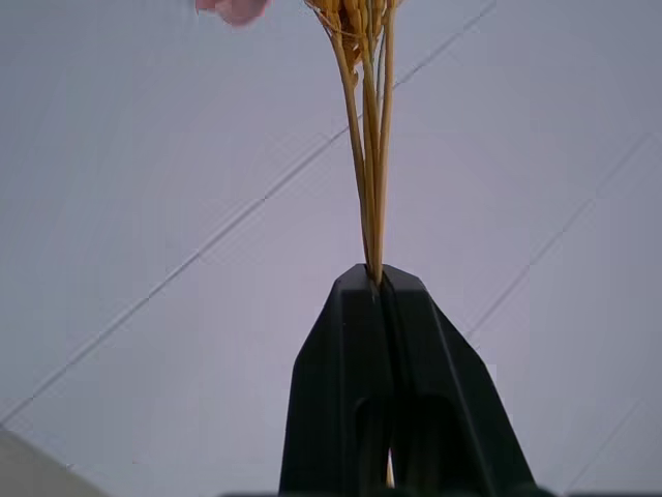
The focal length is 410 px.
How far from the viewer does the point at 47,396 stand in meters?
0.461

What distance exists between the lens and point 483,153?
57.1cm

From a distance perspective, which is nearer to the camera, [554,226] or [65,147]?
[65,147]

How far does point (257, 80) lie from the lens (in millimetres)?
492

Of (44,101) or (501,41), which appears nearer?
(44,101)

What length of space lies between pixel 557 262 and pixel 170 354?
0.581m

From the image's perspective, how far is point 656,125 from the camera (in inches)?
26.42

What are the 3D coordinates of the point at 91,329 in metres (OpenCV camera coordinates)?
(-0.277, 0.093, 0.470)

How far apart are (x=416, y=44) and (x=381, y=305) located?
1.744ft

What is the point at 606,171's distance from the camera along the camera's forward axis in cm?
64.9

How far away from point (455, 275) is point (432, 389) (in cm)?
54.6

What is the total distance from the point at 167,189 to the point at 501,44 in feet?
1.602

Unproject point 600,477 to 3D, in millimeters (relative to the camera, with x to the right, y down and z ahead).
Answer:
(502, 425, 748)

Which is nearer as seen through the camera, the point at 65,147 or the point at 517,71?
the point at 65,147

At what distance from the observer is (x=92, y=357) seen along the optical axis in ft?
1.550

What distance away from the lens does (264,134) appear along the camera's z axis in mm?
505

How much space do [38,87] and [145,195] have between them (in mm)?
150

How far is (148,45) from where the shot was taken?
1.482 feet

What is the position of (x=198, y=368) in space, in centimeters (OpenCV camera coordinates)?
(-16.8, 15.1, 51.7)

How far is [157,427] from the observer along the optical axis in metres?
0.509

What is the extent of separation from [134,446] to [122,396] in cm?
7.0
